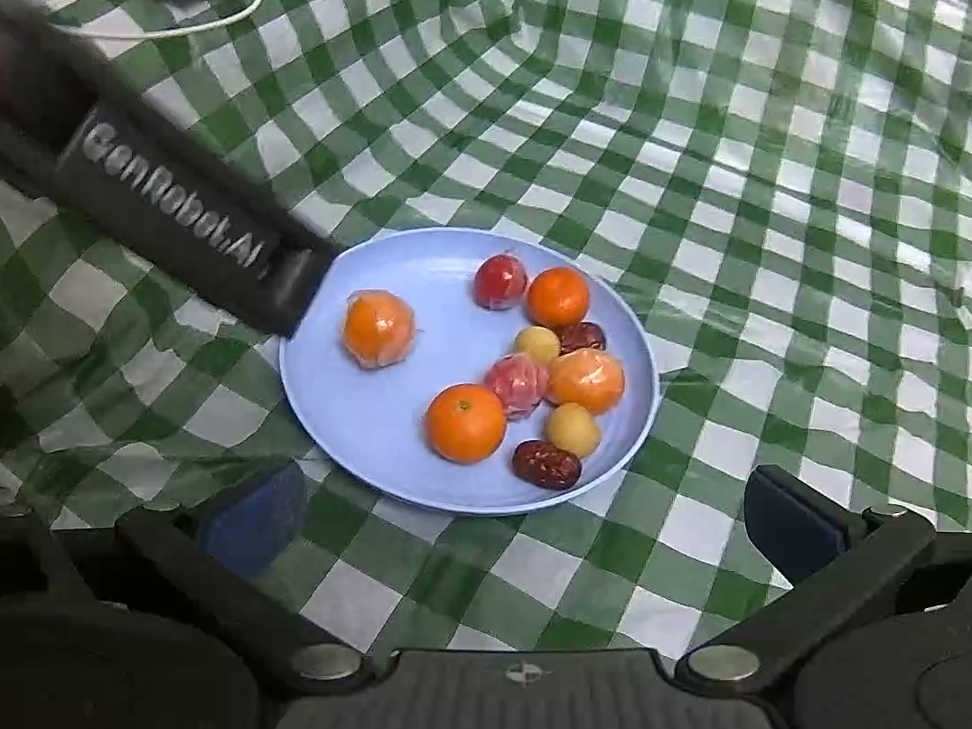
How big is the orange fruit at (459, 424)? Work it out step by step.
Real span: about 3.8 cm
Opposite edges: (425, 430), (505, 417)
Span in the image = sqrt((505 - 425)^2 + (430 - 417)^2) = 81 px
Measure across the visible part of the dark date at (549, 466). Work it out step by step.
Real span: about 3.3 cm
Opposite edges: (514, 451), (577, 479)
Span in the image = sqrt((577 - 514)^2 + (479 - 451)^2) = 69 px
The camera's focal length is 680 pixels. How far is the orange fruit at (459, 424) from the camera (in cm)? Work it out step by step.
Depth = focal length * real span / span in the image = 680 * 3.8 / 81 = 31.9 cm
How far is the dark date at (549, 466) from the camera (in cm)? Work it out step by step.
Depth = focal length * real span / span in the image = 680 * 3.3 / 69 = 32.5 cm
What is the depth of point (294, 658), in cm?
5.6
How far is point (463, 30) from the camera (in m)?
0.61
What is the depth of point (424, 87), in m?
0.55
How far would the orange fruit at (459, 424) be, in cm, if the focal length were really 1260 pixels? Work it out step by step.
Depth = focal length * real span / span in the image = 1260 * 3.8 / 81 = 59.1 cm
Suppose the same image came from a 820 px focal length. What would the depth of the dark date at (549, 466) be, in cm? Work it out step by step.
Depth = focal length * real span / span in the image = 820 * 3.3 / 69 = 39.2 cm
